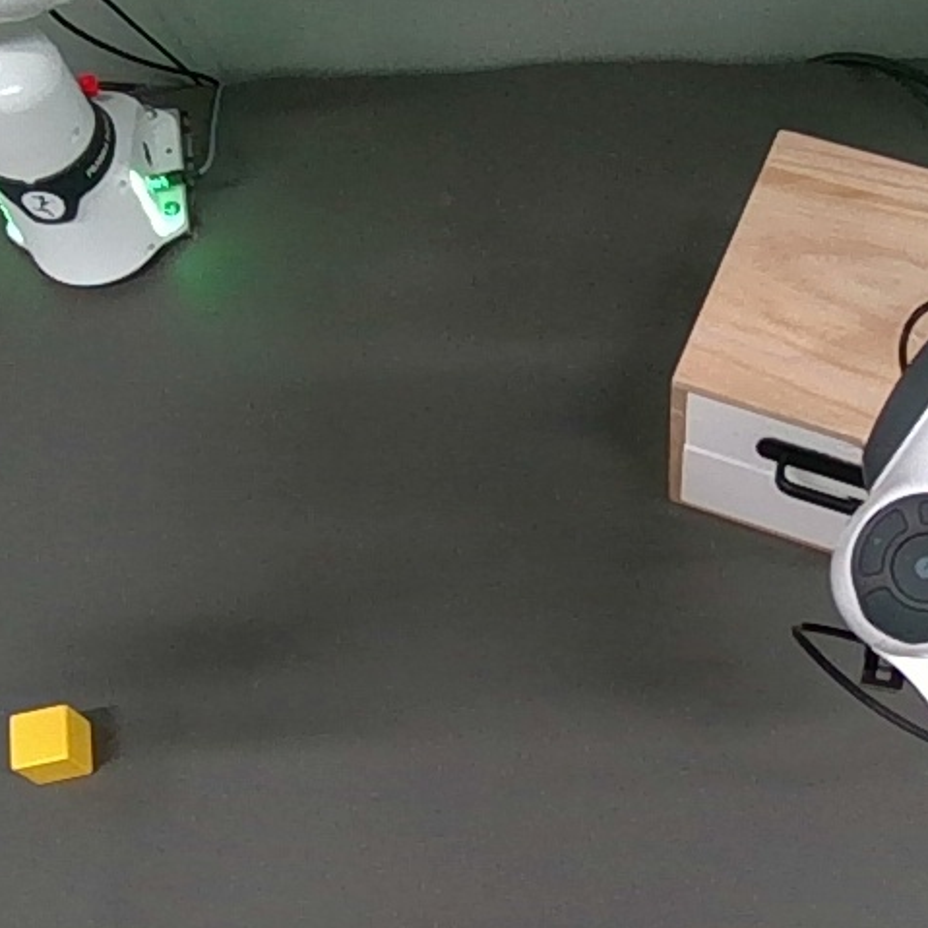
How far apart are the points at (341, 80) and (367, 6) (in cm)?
9.1
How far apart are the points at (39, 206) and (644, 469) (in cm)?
60.8
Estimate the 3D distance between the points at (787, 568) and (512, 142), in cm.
53.9
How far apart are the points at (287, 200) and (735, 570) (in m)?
0.608
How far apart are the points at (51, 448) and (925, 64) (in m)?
0.963
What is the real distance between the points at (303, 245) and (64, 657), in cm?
47.4
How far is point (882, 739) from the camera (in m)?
1.072
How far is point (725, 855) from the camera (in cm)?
104.5
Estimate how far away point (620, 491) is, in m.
1.166
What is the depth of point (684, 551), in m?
1.140
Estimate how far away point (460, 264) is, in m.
1.246
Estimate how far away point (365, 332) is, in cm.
123.8
